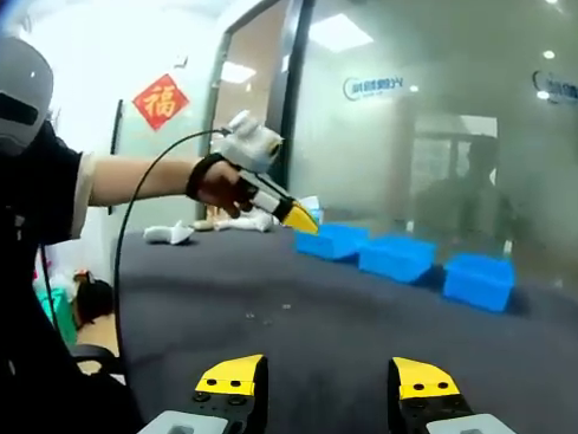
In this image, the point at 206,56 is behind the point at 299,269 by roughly 1158 millimetres.
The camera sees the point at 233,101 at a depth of 1610 millimetres.
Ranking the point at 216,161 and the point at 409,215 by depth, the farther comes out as the point at 409,215.
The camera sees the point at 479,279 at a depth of 284 millimetres.
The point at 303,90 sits 1000 millimetres from the camera.
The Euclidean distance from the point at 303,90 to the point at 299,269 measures 851 millimetres.
